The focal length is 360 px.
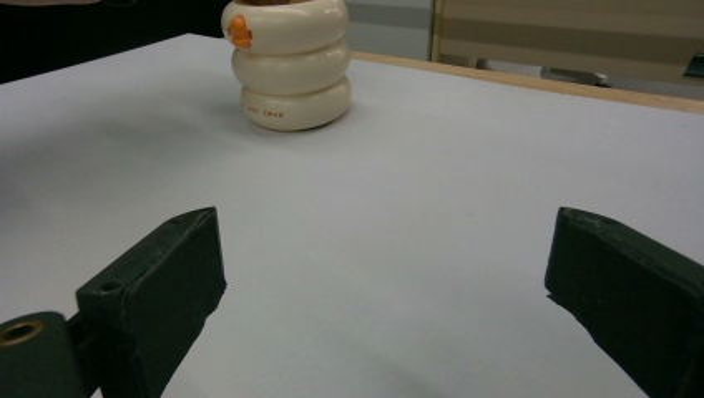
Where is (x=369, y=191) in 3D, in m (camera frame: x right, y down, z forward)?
(0.012, -0.005, 0.243)

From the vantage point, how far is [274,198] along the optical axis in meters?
0.243

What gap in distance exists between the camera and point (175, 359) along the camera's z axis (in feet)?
0.222

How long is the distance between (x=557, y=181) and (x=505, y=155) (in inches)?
1.68

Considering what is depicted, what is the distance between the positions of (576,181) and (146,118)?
37.8 centimetres

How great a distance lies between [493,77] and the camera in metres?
0.445

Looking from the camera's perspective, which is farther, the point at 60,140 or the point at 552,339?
the point at 60,140

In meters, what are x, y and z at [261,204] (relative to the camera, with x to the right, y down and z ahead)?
(-0.059, 0.004, 0.237)

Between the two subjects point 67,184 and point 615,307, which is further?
point 67,184

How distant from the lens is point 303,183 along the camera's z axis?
0.254 m

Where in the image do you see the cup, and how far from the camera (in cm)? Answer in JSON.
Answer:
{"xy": [288, 63], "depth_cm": 27.8}

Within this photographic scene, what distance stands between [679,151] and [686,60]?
116.2 cm

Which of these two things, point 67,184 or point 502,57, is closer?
point 67,184

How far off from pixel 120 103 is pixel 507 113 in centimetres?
40.0

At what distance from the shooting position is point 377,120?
32.7cm

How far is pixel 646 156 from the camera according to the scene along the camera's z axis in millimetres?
258

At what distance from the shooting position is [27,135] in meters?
0.339

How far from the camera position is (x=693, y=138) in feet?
0.896
